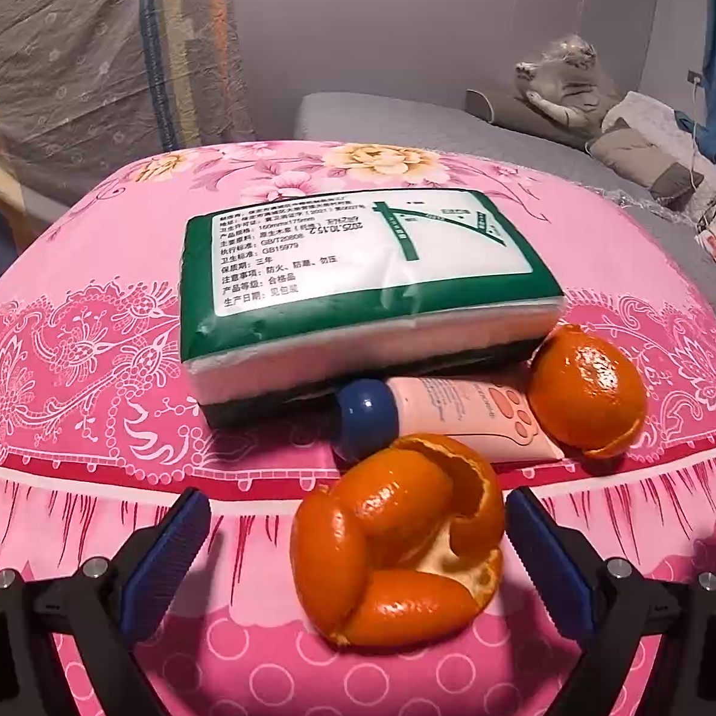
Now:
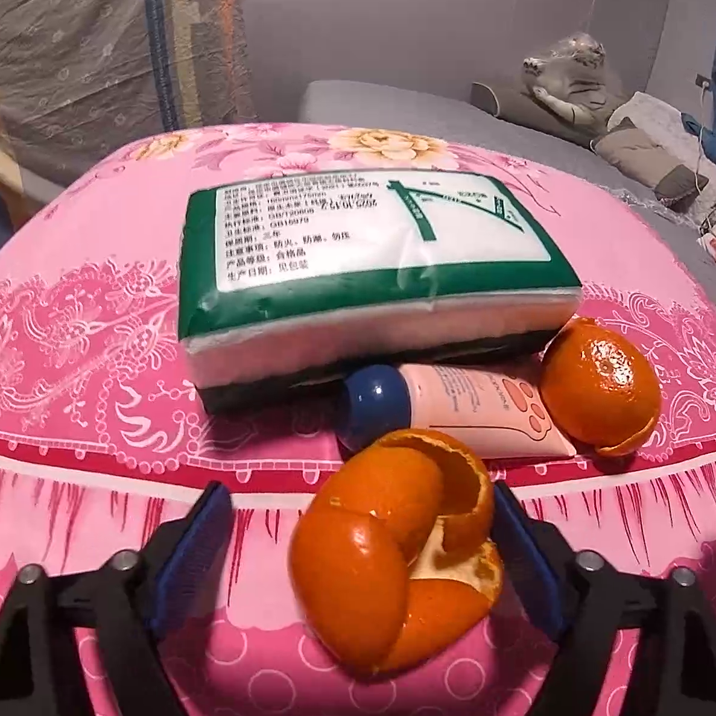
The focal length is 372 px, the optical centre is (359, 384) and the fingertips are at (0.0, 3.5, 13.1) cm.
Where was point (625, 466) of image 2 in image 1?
[614, 468]
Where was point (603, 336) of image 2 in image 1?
[587, 343]
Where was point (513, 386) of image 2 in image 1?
[500, 395]
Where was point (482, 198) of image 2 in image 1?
[465, 215]
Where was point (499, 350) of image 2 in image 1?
[485, 360]
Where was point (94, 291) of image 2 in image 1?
[100, 313]
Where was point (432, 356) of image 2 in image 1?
[418, 369]
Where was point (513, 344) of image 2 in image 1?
[497, 355]
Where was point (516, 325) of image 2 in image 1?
[500, 336]
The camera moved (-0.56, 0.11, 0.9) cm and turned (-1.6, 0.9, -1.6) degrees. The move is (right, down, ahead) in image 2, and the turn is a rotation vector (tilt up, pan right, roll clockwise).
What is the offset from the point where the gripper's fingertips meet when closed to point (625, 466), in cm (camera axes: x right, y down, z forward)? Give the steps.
Same point in image 1: (614, 468)
Lens distortion: too large to triangulate
Estimated depth ~ 13.7 cm
Right of the camera ~ 12.4 cm
Down from the camera ~ 3.8 cm
From the fingertips = (right, down, depth) - fingertips = (12.4, 3.8, 13.7) - (0.0, 3.5, 13.1) = (12.4, 0.3, 0.6) cm
Between the fingers? no
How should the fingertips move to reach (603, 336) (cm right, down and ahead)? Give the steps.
Same point in image 1: (587, 343)
Lens distortion: too large to triangulate
Estimated depth ~ 14.0 cm
Right of the camera ~ 11.0 cm
Down from the camera ~ -2.1 cm
From the fingertips = (right, down, depth) - fingertips = (11.0, -2.1, 14.0) - (0.0, 3.5, 13.1) = (11.0, -5.6, 0.9) cm
Between the fingers? no
